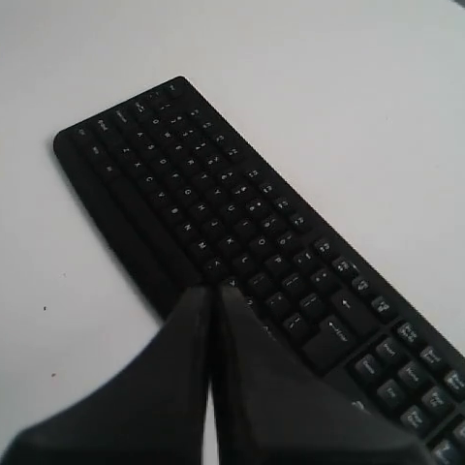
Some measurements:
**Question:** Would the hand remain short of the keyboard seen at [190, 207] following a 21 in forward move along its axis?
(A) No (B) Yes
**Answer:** (A)

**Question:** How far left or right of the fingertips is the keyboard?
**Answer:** left 0.4 in

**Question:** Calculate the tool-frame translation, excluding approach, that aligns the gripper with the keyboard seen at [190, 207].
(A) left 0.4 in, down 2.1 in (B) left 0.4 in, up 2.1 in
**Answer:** (A)

